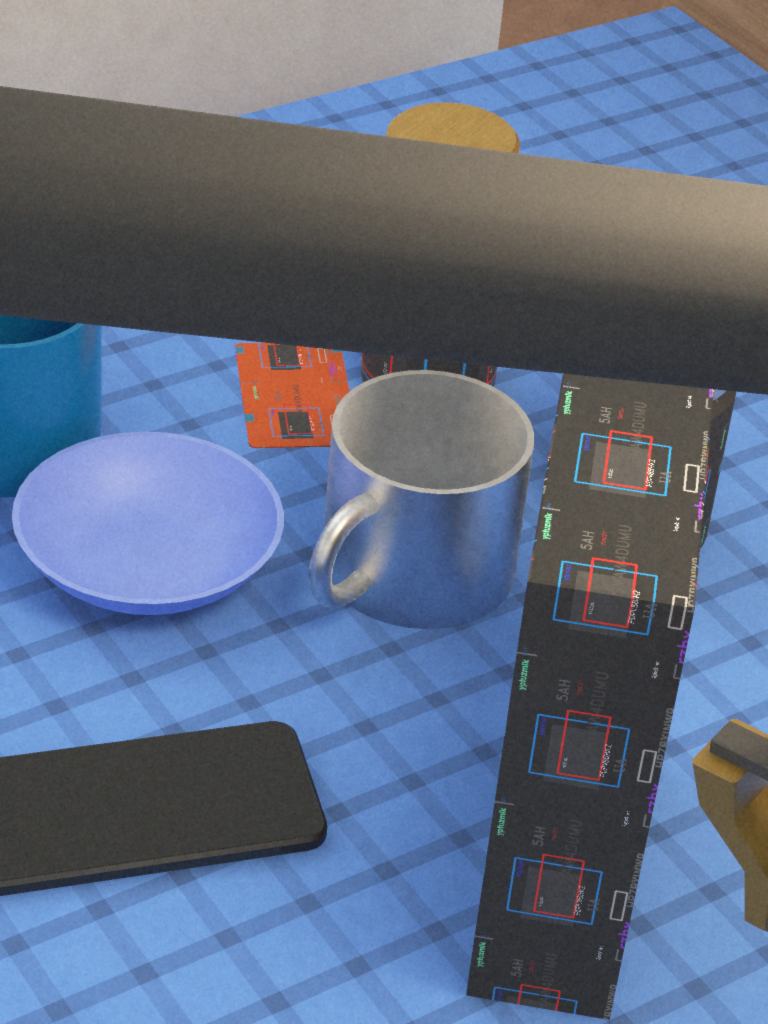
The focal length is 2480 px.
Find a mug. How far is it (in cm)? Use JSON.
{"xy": [416, 530], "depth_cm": 106.8}
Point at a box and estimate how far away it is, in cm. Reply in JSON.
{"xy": [592, 691], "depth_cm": 83.7}
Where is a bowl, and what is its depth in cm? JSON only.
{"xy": [148, 521], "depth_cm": 114.1}
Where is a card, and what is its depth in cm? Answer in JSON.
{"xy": [290, 393], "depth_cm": 123.1}
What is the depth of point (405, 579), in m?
1.087
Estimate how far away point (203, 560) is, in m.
1.122
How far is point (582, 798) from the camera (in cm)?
86.9
